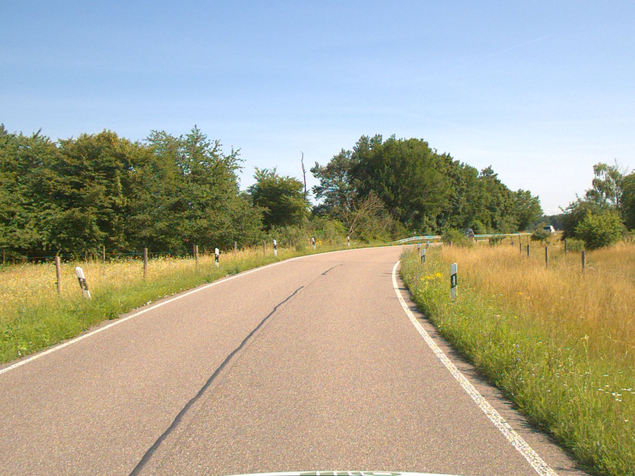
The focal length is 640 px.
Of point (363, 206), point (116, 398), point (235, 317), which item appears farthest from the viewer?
point (363, 206)

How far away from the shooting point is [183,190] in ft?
184

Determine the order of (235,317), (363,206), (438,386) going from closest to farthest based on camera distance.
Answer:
(438,386) < (235,317) < (363,206)

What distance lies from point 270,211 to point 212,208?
478 cm

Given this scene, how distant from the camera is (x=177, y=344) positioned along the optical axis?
9051 millimetres

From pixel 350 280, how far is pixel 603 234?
4008cm

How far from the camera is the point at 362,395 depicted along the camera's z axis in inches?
241

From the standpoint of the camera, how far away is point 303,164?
60344 millimetres

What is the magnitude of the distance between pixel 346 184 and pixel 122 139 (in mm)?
31730

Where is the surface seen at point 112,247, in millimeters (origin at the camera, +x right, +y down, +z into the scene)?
(-15494, 684, 48380)

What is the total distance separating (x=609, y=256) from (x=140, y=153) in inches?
1359

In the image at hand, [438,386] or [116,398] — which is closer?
[116,398]

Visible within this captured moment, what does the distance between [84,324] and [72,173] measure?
47.2 metres

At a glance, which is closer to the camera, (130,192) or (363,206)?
(130,192)

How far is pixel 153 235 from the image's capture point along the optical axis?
4826 cm

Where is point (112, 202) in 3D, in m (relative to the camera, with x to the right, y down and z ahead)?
(-15.09, -2.46, 47.18)

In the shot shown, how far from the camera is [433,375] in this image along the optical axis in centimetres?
710

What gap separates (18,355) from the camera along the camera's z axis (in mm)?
8587

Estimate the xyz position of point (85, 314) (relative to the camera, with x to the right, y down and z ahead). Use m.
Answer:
(-4.04, 1.27, 11.15)

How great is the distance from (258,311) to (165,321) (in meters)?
1.85

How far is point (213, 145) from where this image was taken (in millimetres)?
54629

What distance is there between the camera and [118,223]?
48292 millimetres

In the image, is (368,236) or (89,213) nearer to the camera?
(89,213)
